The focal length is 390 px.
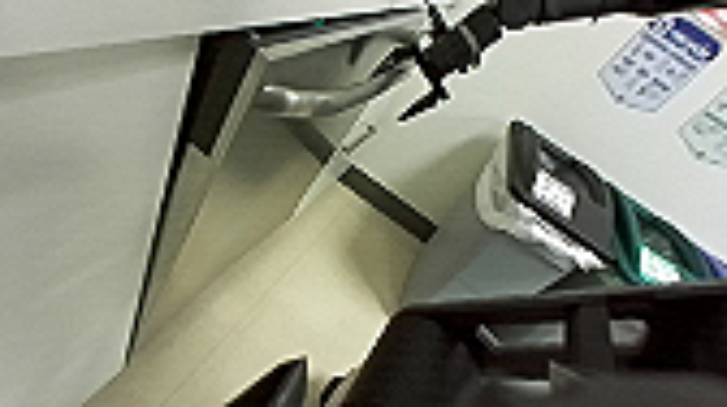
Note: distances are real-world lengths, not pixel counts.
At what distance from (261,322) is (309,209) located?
528 millimetres

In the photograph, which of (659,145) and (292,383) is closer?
(292,383)

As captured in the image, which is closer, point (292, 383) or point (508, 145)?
point (292, 383)

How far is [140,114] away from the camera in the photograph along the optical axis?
35.7 centimetres

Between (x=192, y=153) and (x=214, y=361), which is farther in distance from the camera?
(x=214, y=361)

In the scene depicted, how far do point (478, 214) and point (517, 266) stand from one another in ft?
0.673

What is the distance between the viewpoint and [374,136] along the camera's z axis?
1600 mm

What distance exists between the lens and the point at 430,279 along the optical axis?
3.984 ft

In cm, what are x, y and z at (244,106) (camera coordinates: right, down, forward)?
(-13.0, -10.6, 42.9)

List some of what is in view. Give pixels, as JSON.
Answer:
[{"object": "long bar handle", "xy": [326, 101]}, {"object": "dishwasher", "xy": [309, 58]}]

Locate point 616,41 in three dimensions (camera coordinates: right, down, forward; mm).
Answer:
(751, -481, 1161)

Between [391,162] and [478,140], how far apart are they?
0.359 metres

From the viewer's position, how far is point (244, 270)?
119.1 centimetres

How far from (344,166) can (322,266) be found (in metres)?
0.432

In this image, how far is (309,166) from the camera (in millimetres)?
1013

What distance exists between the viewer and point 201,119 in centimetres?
42.0

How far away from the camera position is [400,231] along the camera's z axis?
67.44 inches

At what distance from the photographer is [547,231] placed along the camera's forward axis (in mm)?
871
